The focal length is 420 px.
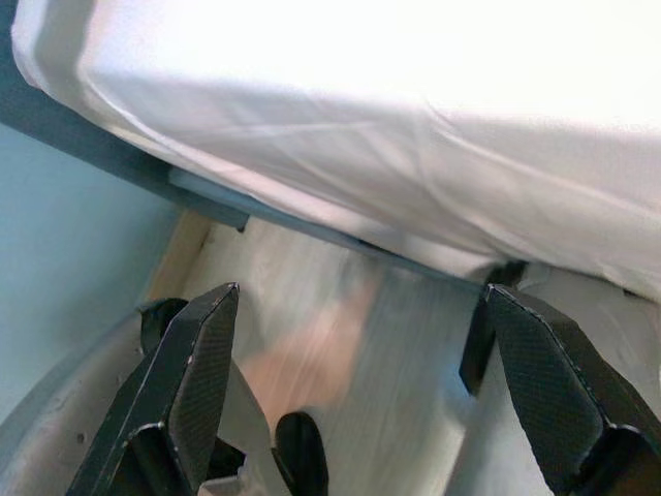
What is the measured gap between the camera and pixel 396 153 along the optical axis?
0.172 meters

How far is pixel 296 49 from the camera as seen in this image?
7.09 inches

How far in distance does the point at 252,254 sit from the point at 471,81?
0.671m

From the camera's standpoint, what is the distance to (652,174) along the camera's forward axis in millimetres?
117

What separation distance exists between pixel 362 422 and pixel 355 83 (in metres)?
0.535

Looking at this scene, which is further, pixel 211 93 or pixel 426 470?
pixel 426 470

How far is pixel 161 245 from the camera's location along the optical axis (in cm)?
74.1

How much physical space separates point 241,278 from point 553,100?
27.28 inches

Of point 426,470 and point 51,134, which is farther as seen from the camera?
point 426,470

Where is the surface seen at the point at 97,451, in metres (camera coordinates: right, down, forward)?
(-0.036, 0.032, 0.063)

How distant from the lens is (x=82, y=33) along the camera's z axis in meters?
0.302

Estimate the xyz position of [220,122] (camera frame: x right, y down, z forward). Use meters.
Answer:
(-0.062, -0.066, 0.233)

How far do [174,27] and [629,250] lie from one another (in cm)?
25.3

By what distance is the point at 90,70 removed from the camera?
29.5cm

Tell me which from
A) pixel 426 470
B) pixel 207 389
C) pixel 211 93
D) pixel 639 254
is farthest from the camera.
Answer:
pixel 426 470

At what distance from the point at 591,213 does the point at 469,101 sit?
0.188 ft

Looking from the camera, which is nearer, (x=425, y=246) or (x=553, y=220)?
(x=553, y=220)

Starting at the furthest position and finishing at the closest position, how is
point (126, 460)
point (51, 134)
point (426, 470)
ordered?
point (426, 470)
point (51, 134)
point (126, 460)

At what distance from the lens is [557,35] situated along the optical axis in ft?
0.394

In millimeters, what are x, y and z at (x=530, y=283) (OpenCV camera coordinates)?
(107, 23, 222)

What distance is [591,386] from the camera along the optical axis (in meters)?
0.070

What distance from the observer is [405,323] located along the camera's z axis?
604mm

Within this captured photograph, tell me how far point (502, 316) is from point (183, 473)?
0.078 meters
